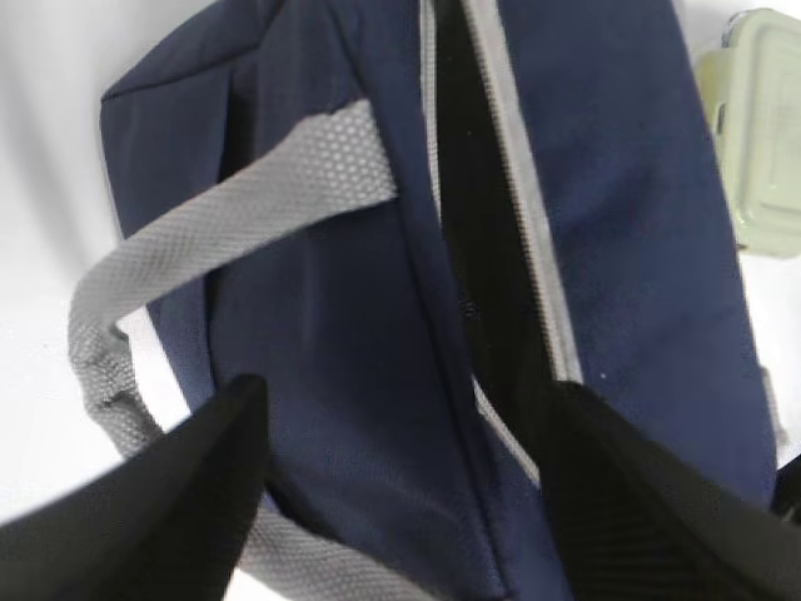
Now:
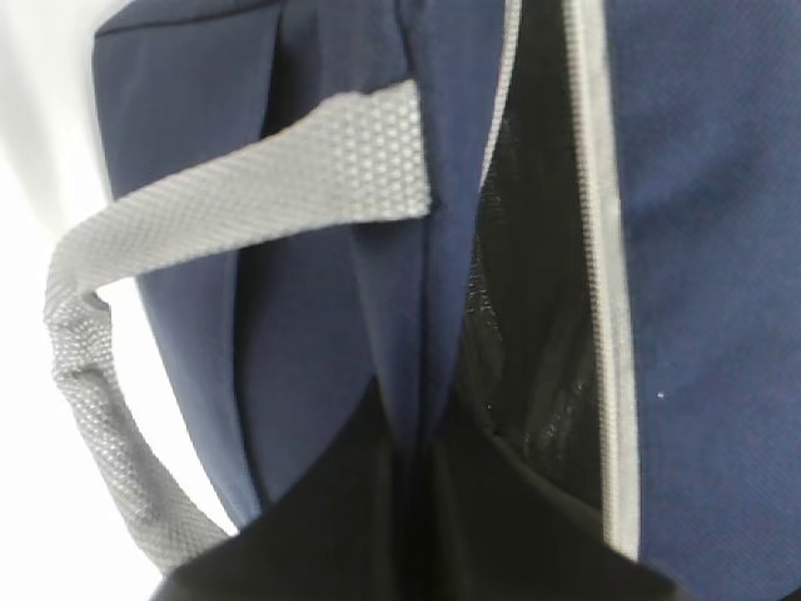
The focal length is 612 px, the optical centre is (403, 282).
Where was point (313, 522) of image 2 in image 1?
on the gripper
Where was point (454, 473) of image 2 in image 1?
on the gripper
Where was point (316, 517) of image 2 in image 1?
on the gripper
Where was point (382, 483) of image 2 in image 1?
on the gripper
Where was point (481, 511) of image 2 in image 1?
on the gripper
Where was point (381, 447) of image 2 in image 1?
on the gripper
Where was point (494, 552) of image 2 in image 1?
on the gripper
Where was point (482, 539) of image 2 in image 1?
on the gripper
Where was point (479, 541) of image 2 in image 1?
on the gripper
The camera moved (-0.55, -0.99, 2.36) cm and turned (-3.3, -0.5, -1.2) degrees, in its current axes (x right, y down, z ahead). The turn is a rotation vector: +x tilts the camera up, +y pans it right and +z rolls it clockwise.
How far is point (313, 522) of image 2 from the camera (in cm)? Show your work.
Same point in image 1: it moves with the camera, so can't triangulate
Depth ≈ 7.3 cm
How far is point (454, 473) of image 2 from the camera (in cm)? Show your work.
Same point in image 1: it moves with the camera, so can't triangulate
Depth ≈ 8.9 cm
